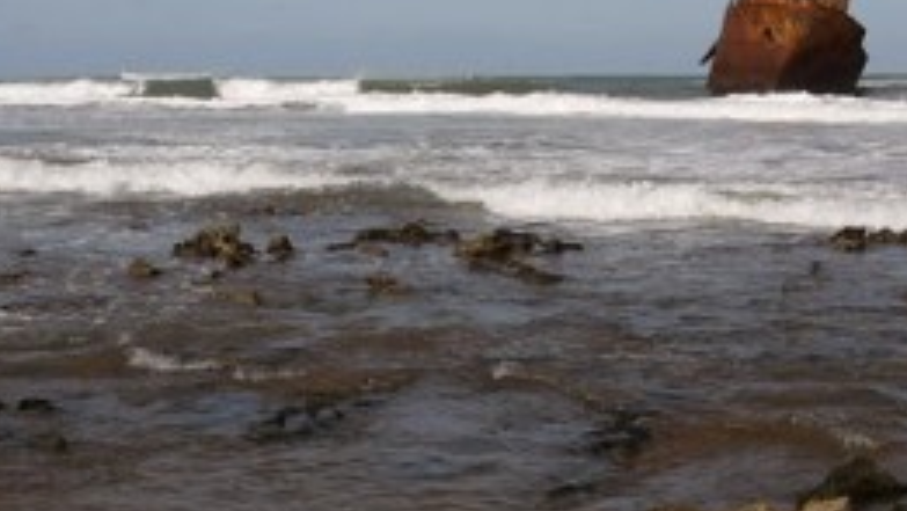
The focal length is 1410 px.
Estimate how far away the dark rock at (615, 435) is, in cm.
704.5
